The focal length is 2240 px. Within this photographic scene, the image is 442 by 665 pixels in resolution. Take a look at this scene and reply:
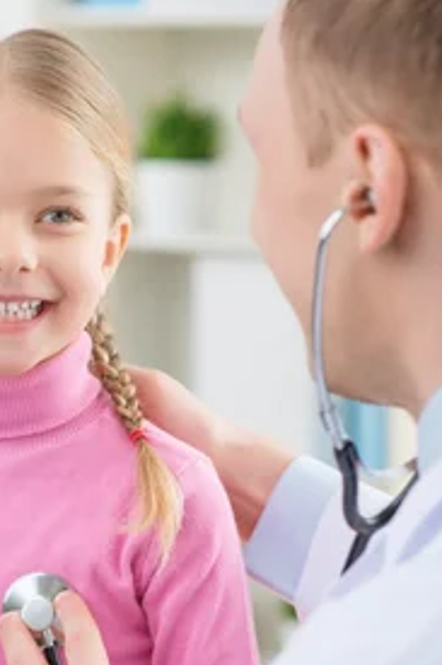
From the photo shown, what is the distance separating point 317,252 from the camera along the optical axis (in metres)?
1.07

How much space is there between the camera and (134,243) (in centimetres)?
396

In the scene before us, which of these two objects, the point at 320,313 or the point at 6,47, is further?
the point at 6,47

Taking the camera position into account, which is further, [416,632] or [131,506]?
[131,506]

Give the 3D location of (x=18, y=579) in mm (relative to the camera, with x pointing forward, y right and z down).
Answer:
(1406, -128, 155)

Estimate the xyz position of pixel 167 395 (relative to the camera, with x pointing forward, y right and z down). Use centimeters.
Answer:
(164, -4, 5)

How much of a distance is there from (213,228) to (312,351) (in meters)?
2.99

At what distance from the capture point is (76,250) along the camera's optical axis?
4.74ft

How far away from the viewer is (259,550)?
1664mm

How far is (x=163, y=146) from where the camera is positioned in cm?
398

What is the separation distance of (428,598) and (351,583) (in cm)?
15

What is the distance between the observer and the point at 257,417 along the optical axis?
3897 mm

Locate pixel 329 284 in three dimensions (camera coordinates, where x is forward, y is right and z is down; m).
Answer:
(1.07, 0.05, -0.02)

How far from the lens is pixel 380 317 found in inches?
42.2

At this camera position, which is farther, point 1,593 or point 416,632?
point 1,593

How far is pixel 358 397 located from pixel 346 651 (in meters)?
0.22

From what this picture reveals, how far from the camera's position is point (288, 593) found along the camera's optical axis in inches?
65.4

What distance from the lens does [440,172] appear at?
102 cm

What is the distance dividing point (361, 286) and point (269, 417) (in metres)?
2.83

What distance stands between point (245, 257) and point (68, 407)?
8.00 feet

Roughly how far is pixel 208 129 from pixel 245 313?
0.34 meters
